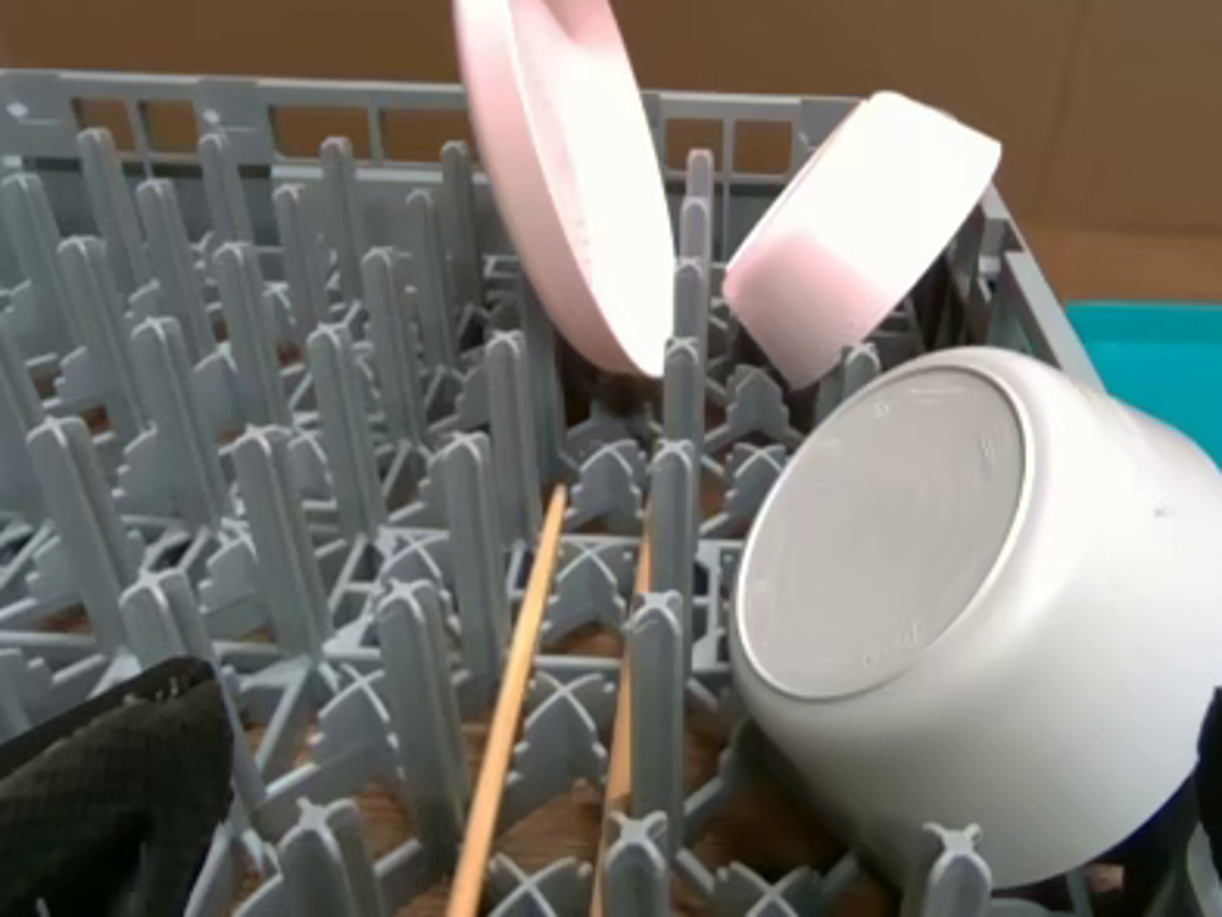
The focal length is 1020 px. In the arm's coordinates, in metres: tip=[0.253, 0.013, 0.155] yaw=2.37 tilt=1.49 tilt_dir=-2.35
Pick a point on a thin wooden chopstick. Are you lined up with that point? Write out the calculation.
Thin wooden chopstick: at (490, 756)
Where the gripper would land, going straight down: below the picture
Gap right in the picture ≈ -0.050 m
Gap up in the picture ≈ 0.105 m
Picture right, in the arm's axes = (cos(yaw), sin(yaw)) = (cos(2.37), sin(2.37)) = (-0.717, 0.697)
Picture up, in the arm's axes = (-sin(yaw), cos(yaw)) = (-0.697, -0.717)
Move = gap right * picture right + gap up * picture up = -0.050 * (-0.717, 0.697) + 0.105 * (-0.697, -0.717) = (-0.037, -0.110) m
Goal = tip + move = (0.253, 0.013) + (-0.037, -0.110) = (0.216, -0.097) m
Length of the move = sqrt((-0.037)^2 + (-0.110)^2) = 0.116 m
Lined up (within 0.02 m)? 0.116 >= 0.02, so no
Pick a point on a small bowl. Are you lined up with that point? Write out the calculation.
Small bowl: at (999, 600)
Where the gripper would land, going straight down: below the picture
Gap right in the picture ≈ 0.053 m
Gap up in the picture ≈ 0.066 m
Picture right, in the arm's axes = (cos(yaw), sin(yaw)) = (cos(2.37), sin(2.37)) = (-0.717, 0.697)
Picture up, in the arm's axes = (-sin(yaw), cos(yaw)) = (-0.697, -0.717)
Move = gap right * picture right + gap up * picture up = 0.053 * (-0.717, 0.697) + 0.066 * (-0.697, -0.717) = (-0.084, -0.010) m
Goal = tip + move = (0.253, 0.013) + (-0.084, -0.010) = (0.169, 0.003) m
Length of the move = sqrt((-0.084)^2 + (-0.010)^2) = 0.085 m
Lined up (within 0.02 m)? 0.085 >= 0.02, so no
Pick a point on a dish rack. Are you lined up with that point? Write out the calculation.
Dish rack: at (166, 413)
Where the gripper would land, going straight down: below the picture
Gap right in the picture ≈ -0.174 m
Gap up in the picture ≈ 0.207 m
Picture right, in the arm's axes = (cos(yaw), sin(yaw)) = (cos(2.37), sin(2.37)) = (-0.717, 0.697)
Picture up, in the arm's axes = (-sin(yaw), cos(yaw)) = (-0.697, -0.717)
Move = gap right * picture right + gap up * picture up = -0.174 * (-0.717, 0.697) + 0.207 * (-0.697, -0.717) = (-0.020, -0.270) m
Goal = tip + move = (0.253, 0.013) + (-0.020, -0.270) = (0.233, -0.257) m
Length of the move = sqrt((-0.020)^2 + (-0.270)^2) = 0.271 m
Lined up (within 0.02 m)? 0.271 >= 0.02, so no
